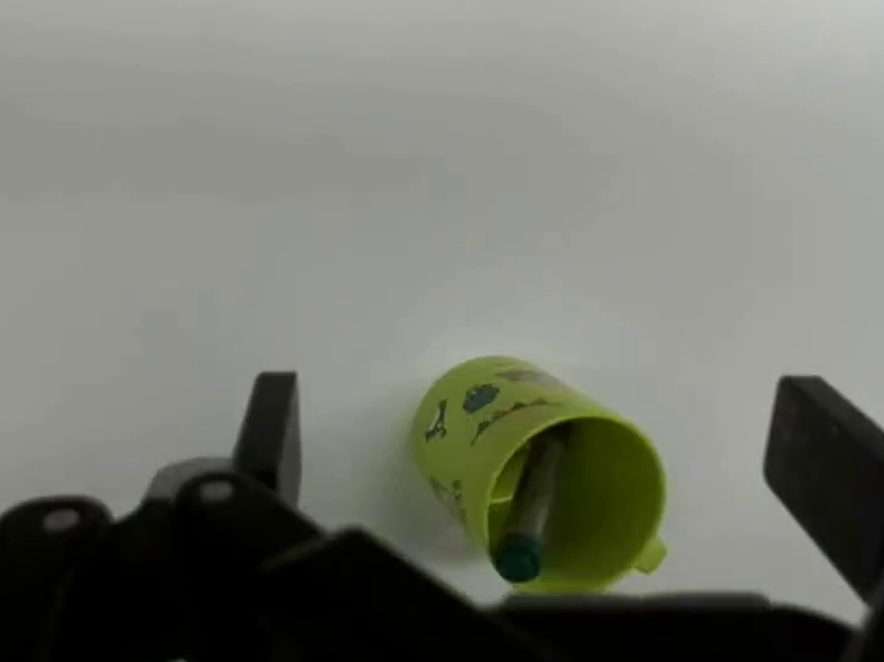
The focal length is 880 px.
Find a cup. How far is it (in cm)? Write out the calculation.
Position in the image: (495, 401)
Opposite edges: (447, 374), (638, 570)
Size in pixels = sqrt((638 - 447)**2 + (570 - 374)**2) = 274 px
Physical size ~ 12.3 cm
Distance = focal length * physical size / size in pixels = 880 * 12.3 / 274 = 39.5 cm
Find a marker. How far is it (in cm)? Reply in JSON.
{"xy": [521, 547], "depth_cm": 33.8}
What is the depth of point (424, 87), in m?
0.404
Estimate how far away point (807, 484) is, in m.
0.146
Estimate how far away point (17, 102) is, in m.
0.361
